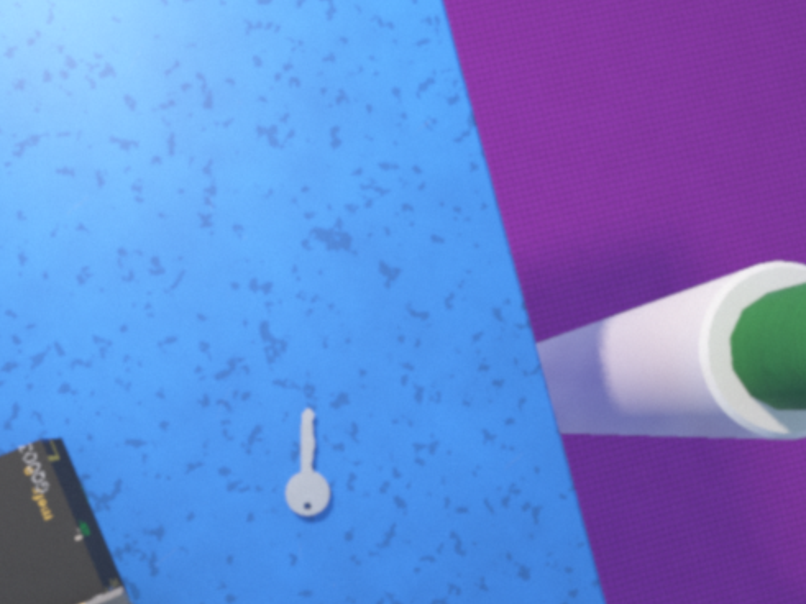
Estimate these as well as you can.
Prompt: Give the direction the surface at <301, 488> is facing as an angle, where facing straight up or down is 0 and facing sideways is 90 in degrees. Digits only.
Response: 1

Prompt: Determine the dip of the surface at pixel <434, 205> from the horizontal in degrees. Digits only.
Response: 0

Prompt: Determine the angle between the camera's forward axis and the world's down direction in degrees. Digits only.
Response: 11

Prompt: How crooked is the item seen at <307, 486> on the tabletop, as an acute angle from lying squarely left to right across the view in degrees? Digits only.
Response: 81

